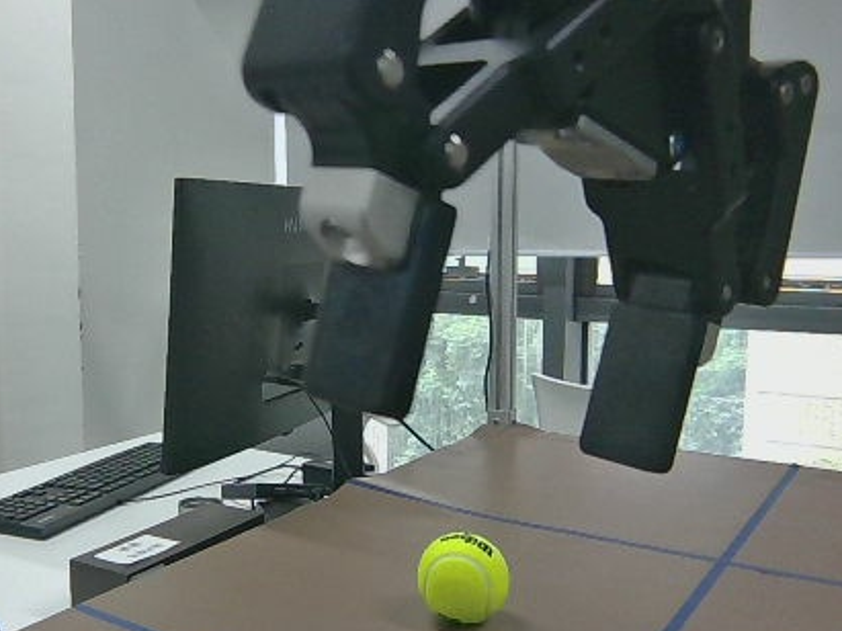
Q: check: width of the ball < 2.9cm? Answer yes or no.
A: No
Q: Along the viewing direction, how far away is the keyboard in centimetres? Roughly is fine. Just the number.
A: 130
Q: Work out which of the ball and the monitor at (250, 269) is closer to the camera.
A: ball
